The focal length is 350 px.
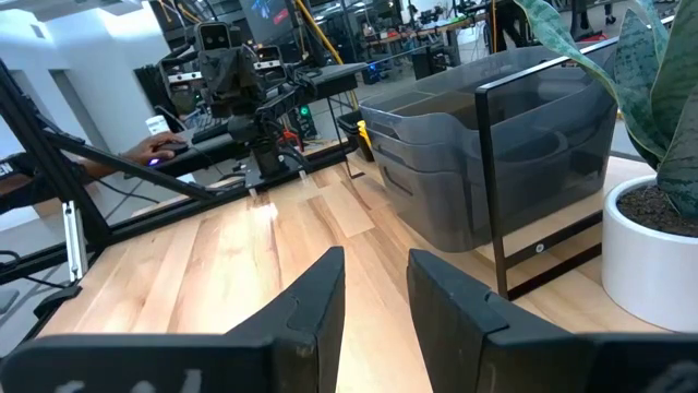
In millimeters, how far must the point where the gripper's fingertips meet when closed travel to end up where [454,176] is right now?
182

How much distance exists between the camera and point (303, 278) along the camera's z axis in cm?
8.1

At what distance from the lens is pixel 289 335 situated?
5.7 cm

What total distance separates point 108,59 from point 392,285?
5.381m

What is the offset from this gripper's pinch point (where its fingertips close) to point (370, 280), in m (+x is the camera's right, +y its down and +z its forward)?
(0.015, 0.067, 0.265)

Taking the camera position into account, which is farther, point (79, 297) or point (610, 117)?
point (79, 297)

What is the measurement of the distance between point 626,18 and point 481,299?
25.6cm

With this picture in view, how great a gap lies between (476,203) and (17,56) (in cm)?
557.1

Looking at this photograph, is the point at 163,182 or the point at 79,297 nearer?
the point at 79,297

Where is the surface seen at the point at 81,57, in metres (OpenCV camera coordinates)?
(-3.275, -1.748, 4.311)

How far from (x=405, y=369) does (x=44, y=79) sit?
18.248 ft

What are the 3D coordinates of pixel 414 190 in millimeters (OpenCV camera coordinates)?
(60, -7, 308)

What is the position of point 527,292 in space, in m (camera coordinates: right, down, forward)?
(0.158, 0.081, 0.307)

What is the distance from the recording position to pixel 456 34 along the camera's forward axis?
3.654 m

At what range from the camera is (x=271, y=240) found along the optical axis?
20.47 inches

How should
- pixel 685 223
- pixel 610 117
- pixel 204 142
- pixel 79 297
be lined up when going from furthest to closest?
pixel 204 142
pixel 79 297
pixel 610 117
pixel 685 223

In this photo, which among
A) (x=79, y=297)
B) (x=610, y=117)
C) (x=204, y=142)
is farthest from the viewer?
(x=204, y=142)

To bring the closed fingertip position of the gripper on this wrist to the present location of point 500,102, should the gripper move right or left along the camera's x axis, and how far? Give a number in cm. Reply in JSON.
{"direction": "right", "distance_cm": 9.4}

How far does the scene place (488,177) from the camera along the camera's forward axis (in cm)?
25.4

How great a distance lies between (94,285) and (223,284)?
26.6 centimetres

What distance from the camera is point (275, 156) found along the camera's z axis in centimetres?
72.2

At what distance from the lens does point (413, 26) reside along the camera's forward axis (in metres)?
4.065

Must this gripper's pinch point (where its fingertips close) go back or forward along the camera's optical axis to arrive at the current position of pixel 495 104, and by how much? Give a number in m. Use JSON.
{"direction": "forward", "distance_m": 0.127}

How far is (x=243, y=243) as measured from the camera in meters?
0.538

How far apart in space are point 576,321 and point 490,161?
5.65 inches

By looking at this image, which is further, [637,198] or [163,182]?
[163,182]

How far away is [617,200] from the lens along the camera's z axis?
26.8 cm
